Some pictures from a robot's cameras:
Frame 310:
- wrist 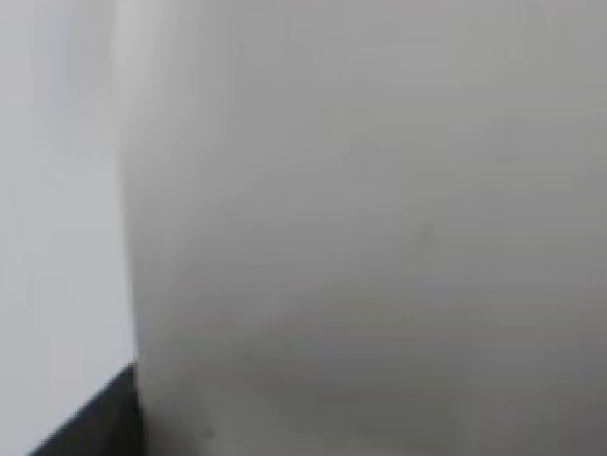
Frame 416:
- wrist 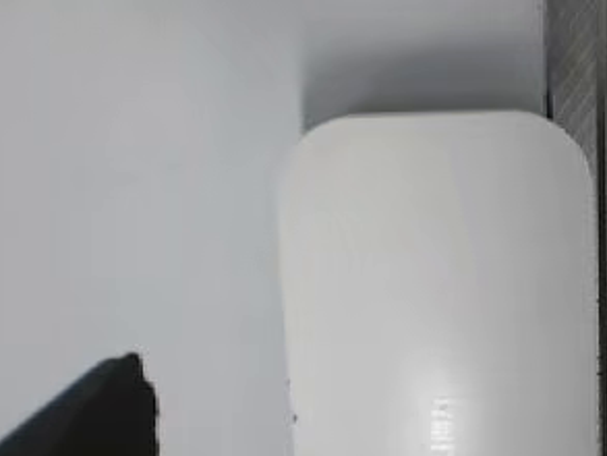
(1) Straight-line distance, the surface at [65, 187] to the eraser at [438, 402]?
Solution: Approx. 0.098m
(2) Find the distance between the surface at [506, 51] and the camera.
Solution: Approx. 0.214m
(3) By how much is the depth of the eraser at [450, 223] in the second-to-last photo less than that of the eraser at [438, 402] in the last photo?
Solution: 0.144m
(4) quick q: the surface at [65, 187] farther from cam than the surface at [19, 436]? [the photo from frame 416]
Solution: Yes
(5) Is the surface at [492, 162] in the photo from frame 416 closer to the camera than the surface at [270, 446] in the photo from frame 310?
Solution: No
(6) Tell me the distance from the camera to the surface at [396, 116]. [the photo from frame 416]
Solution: Approx. 0.219m
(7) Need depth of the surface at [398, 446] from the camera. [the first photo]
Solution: Approx. 0.100m
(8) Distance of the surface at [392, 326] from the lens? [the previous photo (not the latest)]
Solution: Approx. 0.096m
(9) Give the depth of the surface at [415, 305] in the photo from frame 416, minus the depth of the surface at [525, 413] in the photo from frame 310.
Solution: 0.135m
